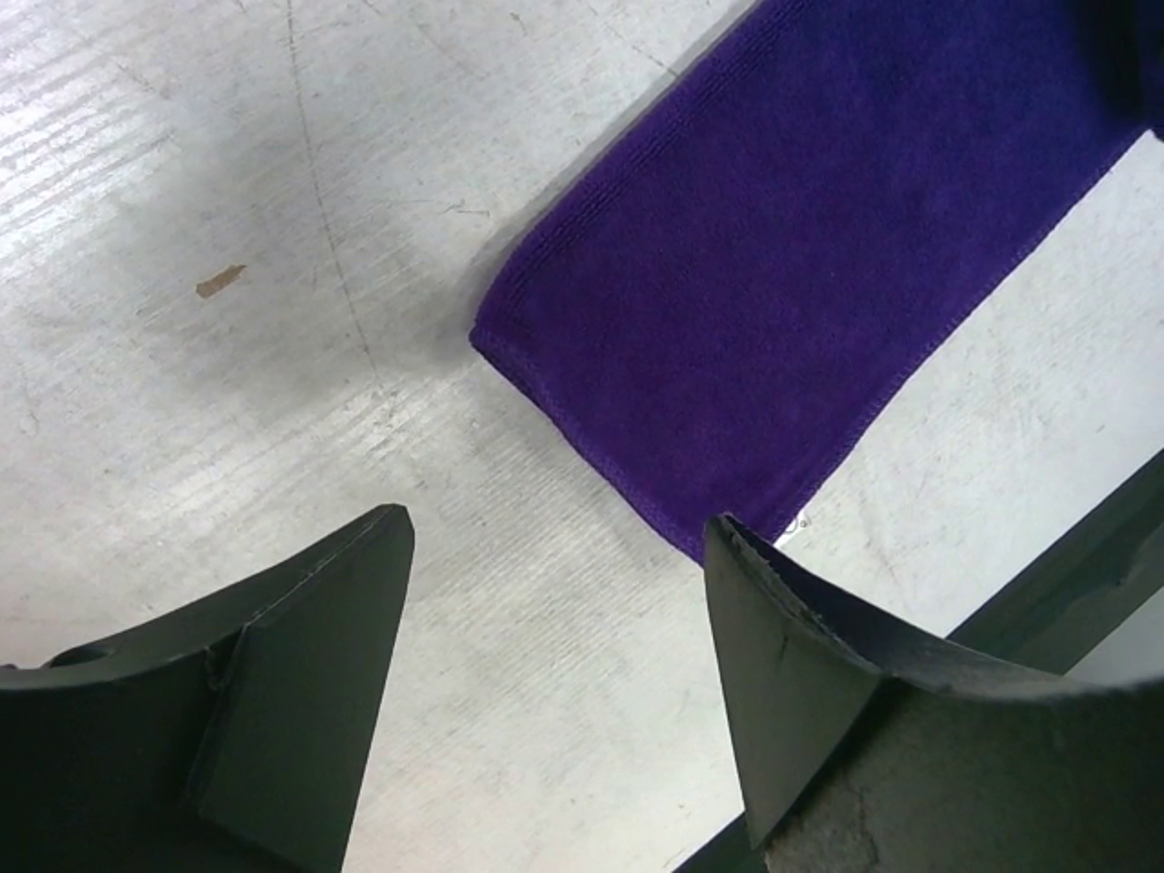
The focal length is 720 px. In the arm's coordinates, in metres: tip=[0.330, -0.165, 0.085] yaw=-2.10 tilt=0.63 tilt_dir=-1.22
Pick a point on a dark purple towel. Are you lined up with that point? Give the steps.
Dark purple towel: pixel (737, 286)
Spot straight below the gripper: (459, 412)
Offset right in the image ~ 0.092 m
Offset up in the image ~ 0.031 m
Image right, in the arm's axes = (cos(yaw), sin(yaw)) = (cos(-2.10), sin(-2.10)) = (-0.505, -0.863)
Image up, in the arm's axes = (-sin(yaw), cos(yaw)) = (0.863, -0.505)
Move = offset right * image right + offset up * image up = 0.092 * (-0.505, -0.863) + 0.031 * (0.863, -0.505) = (-0.020, -0.095) m
Target = tip + move = (0.330, -0.165) + (-0.020, -0.095) = (0.310, -0.260) m
Length of the move = sqrt((-0.020)**2 + (-0.095)**2) = 0.097 m
Lined up (within 0.02 m)? 0.097 >= 0.02, so no
